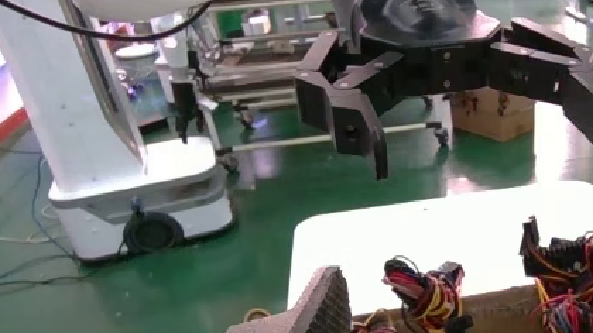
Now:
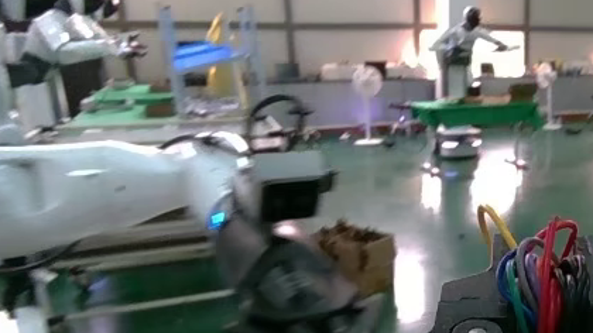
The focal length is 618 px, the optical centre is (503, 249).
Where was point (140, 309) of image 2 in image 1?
[295, 144]
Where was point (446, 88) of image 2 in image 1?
out of view
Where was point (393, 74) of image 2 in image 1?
out of view
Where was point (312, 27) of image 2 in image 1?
out of view
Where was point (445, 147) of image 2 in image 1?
out of view
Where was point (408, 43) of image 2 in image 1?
out of view
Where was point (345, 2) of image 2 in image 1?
out of view
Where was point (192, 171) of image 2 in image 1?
out of view
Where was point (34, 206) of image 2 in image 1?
out of view
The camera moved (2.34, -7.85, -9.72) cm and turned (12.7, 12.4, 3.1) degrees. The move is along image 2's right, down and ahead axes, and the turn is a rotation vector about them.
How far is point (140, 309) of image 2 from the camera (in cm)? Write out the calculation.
In image 1: (295, 144)
Lens distortion: small
With the camera's turn undone = (295, 144) rotated by (-12.7, -12.4, -3.1) degrees = (133, 295)
Disparity in y = 295 - 309 = -14 px
Pixels from centre = 295 - 249 = 46 px
Depth = (focal length * move down - pixels from centre * move ahead) / disparity = (618 * (-7.85) - 46 * (-9.72)) / (-14) = (-4851.3 - (-447.12)) / (-14) = -4404.18 / (-14) = 314.6 cm
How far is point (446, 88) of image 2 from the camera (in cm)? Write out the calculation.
In image 1: out of view, so can't triangulate
Depth ≈ 658.6 cm
